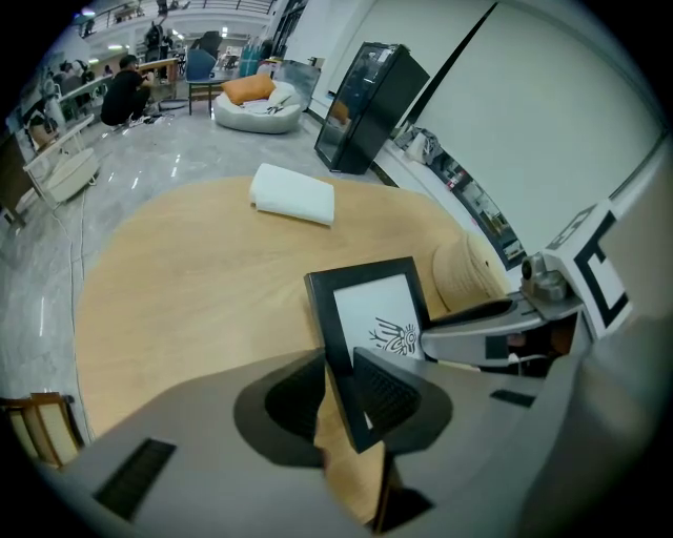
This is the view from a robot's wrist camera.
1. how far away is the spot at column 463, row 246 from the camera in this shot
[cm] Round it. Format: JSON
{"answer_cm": 22}
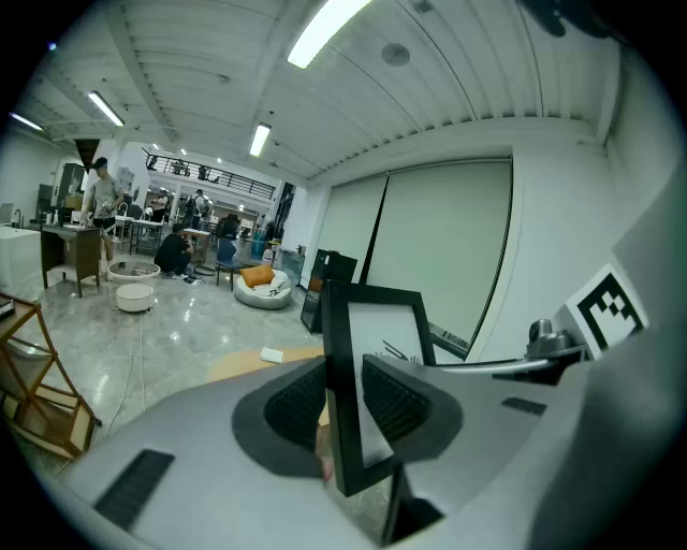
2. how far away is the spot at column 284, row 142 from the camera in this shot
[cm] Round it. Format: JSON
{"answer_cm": 243}
